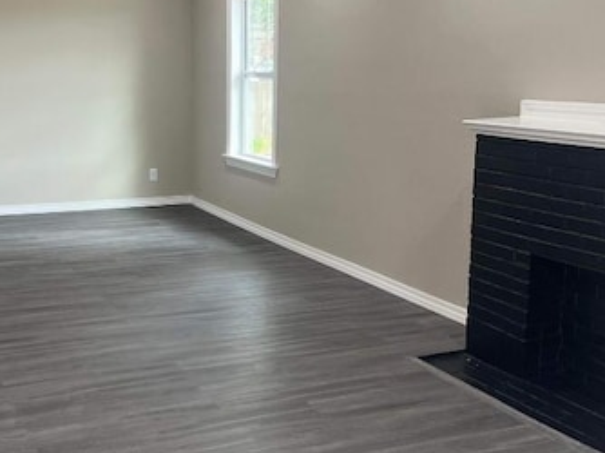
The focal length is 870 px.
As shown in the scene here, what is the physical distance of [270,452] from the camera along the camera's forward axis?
123 inches

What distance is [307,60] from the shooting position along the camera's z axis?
6.22m

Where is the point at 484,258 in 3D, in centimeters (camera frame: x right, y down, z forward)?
(86, 15, 413)

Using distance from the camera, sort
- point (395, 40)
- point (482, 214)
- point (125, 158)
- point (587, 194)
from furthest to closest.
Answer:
point (125, 158)
point (395, 40)
point (482, 214)
point (587, 194)

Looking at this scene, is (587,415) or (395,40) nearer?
(587,415)

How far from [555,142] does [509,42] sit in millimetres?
937

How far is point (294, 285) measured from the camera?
5.53 meters

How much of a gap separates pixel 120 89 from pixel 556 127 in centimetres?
520

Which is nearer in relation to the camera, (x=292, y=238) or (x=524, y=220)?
(x=524, y=220)

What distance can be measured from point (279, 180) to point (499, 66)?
103 inches

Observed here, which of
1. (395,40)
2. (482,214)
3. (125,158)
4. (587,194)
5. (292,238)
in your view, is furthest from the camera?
(125,158)

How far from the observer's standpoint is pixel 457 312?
4817mm

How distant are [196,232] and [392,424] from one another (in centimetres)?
403

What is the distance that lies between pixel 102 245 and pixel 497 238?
352 cm

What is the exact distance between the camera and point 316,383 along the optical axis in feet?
12.5

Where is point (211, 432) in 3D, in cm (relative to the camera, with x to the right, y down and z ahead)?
(-35, 79, 328)

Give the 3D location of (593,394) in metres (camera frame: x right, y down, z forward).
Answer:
(1.24, 0.72, 3.76)

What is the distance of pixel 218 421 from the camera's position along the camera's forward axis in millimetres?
3382

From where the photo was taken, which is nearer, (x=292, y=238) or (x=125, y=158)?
(x=292, y=238)

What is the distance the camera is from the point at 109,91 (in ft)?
26.2

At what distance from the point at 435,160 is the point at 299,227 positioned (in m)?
1.80

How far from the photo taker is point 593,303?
3787 millimetres

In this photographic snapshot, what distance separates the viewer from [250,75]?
24.0ft
